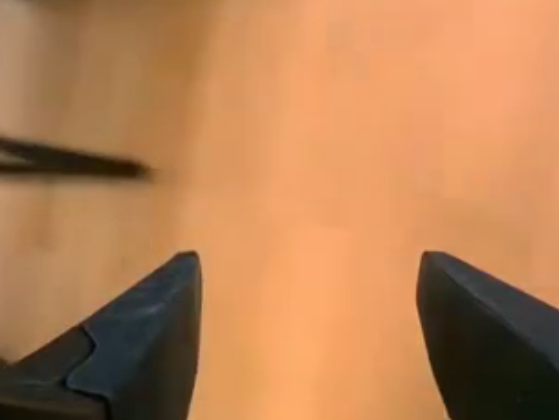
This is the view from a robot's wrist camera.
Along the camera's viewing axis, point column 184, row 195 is 34.4 cm out.
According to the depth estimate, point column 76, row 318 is 36.8 cm from the camera.
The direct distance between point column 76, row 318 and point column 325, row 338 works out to 16.0 cm.
